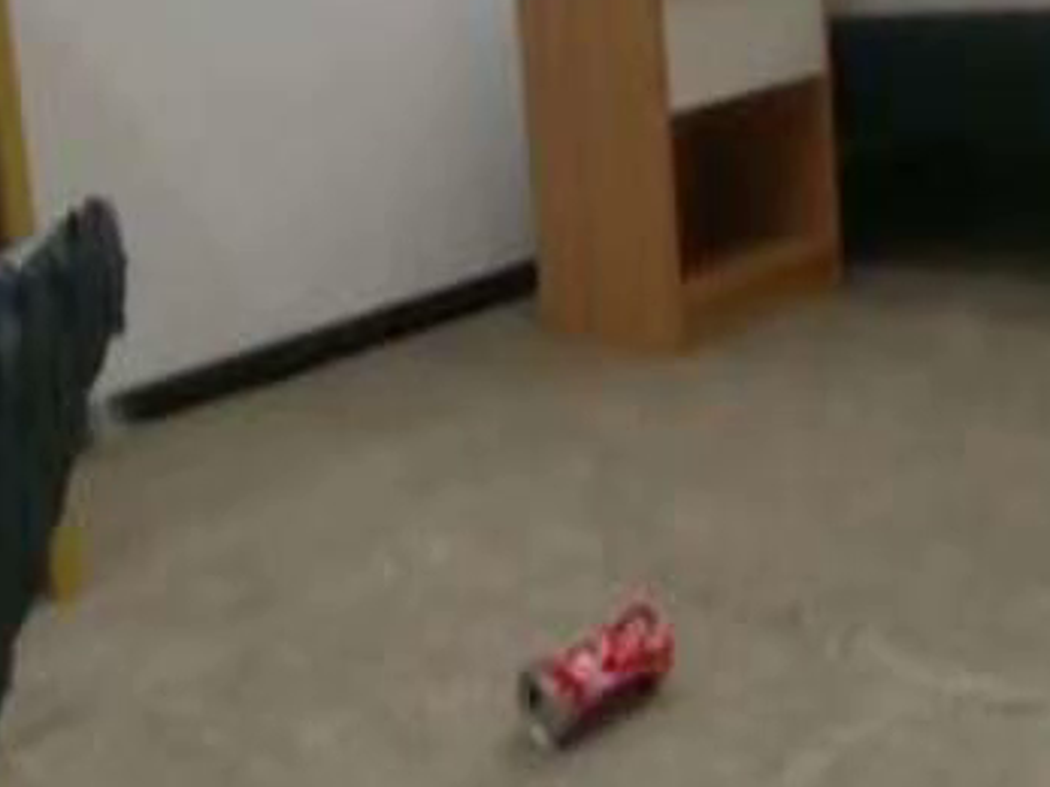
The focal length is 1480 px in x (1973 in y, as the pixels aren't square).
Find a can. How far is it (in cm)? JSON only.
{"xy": [606, 673], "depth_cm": 123.4}
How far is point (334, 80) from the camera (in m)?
2.453
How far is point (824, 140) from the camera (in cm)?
248.4
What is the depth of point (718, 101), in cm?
230.5
